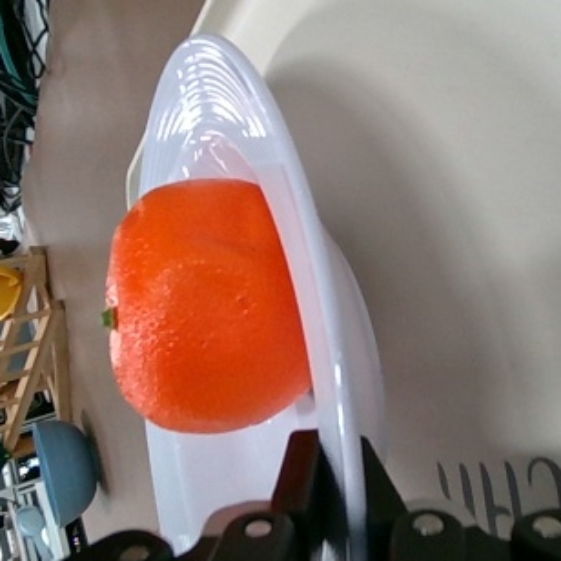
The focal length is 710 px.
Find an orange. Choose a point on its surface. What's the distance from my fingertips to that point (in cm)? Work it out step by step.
Where the fingertips would meet: at (340, 469), depth ≈ 16.4 cm
Orange: at (203, 317), depth ≈ 18.1 cm
Forward = object depth - fingertip depth = 18.1 - 16.4 = 1.7 cm
Right of the fingertips ≈ -3.6 cm
Down from the fingertips ≈ -3.3 cm
Straight-line distance = √(forward² + right² + down²) = √(1.7² + (-3.6)² + (-3.3)²) = 5.2 cm
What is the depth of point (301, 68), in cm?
23.7
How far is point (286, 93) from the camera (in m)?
0.250
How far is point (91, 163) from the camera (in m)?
0.571
